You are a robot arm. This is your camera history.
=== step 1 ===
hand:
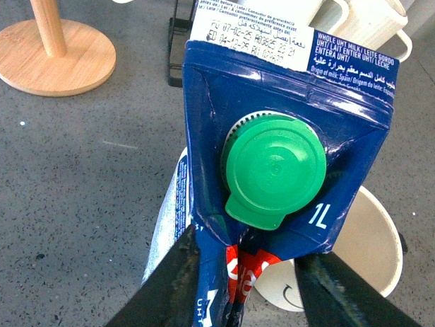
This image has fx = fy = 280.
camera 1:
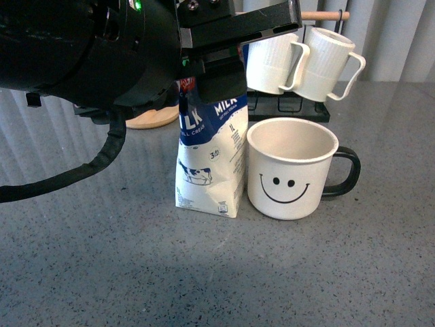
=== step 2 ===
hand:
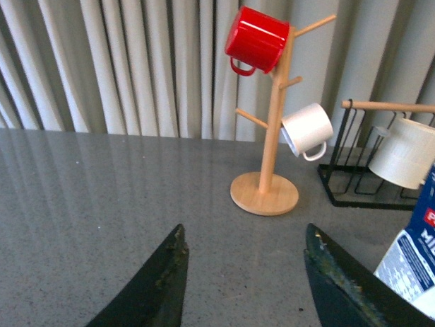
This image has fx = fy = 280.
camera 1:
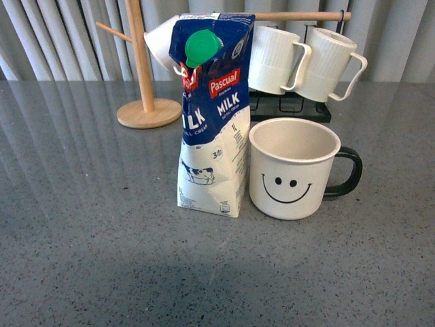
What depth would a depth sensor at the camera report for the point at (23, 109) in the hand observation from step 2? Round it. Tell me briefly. 74 centimeters from the camera.
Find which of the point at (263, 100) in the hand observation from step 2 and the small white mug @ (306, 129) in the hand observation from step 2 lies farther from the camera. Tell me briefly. The farther one is the point at (263, 100) in the hand observation from step 2.
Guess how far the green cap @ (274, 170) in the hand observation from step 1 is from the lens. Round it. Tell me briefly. 8 centimeters.
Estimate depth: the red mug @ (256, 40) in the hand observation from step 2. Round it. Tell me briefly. The red mug @ (256, 40) in the hand observation from step 2 sits about 37 centimeters away.
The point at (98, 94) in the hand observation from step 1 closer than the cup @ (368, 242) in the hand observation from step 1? nope
